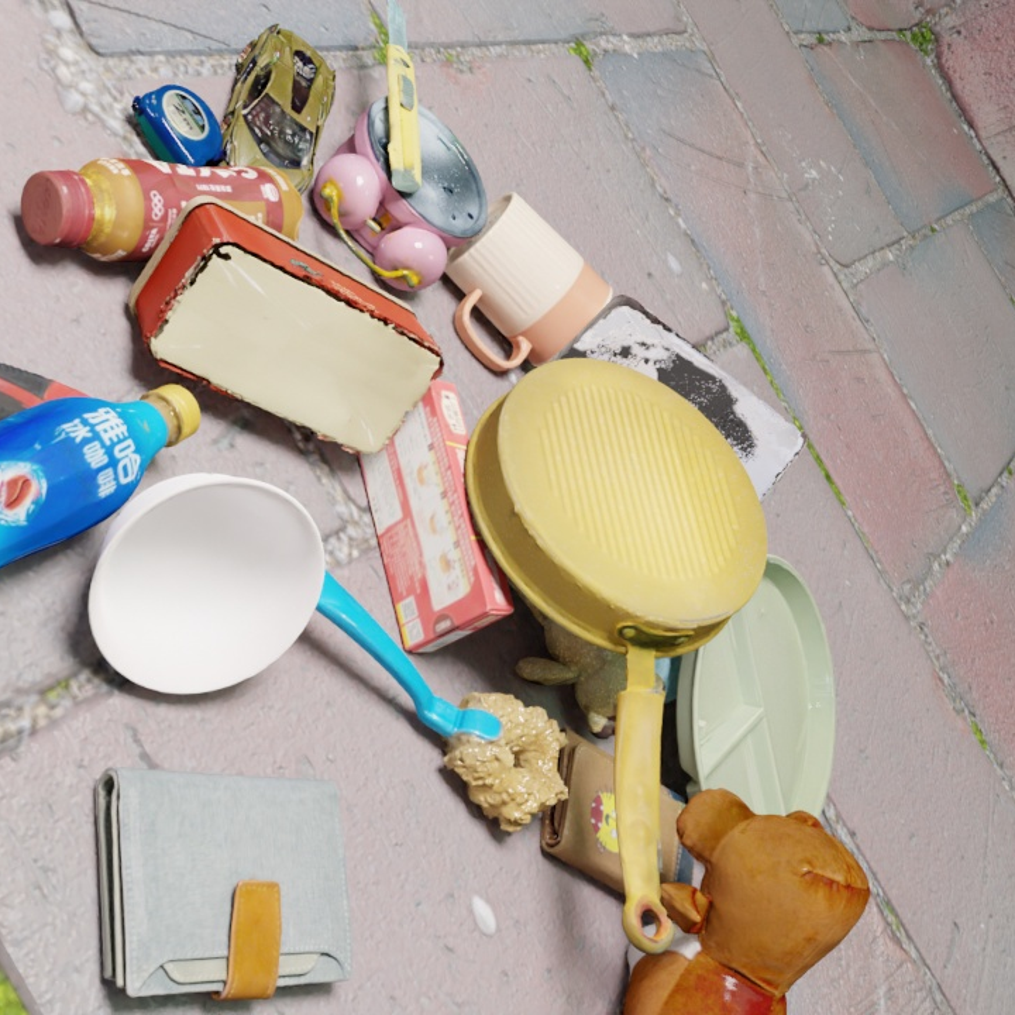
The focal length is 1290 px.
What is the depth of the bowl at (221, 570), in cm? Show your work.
Edges: (88, 588), (323, 586)
True span ≈ 11.7 cm
Span in pixels = √((323 − 88)² + (588 − 586)²) = 235 px
Depth = focal length × true span / span in pixels = 1290 × 11.7 / 235 = 64.2 cm
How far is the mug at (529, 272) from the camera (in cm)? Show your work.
Edges: (466, 246), (568, 346)
True span ≈ 10.8 cm
Span in pixels = √((568 − 466)² + (346 − 246)²) = 143 px
Depth = focal length × true span / span in pixels = 1290 × 10.8 / 143 = 97.4 cm
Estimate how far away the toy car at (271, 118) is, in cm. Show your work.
Edges: (278, 25), (240, 166)
True span ≈ 9.9 cm
Span in pixels = √((278 − 240)² + (166 − 25)²) = 146 px
Depth = focal length × true span / span in pixels = 1290 × 9.9 / 146 = 87.5 cm
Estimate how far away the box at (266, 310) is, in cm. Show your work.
Edges: (148, 260), (417, 403)
True span ≈ 17.6 cm
Span in pixels = √((417 − 148)² + (403 − 260)²) = 305 px
Depth = focal length × true span / span in pixels = 1290 × 17.6 / 305 = 74.4 cm
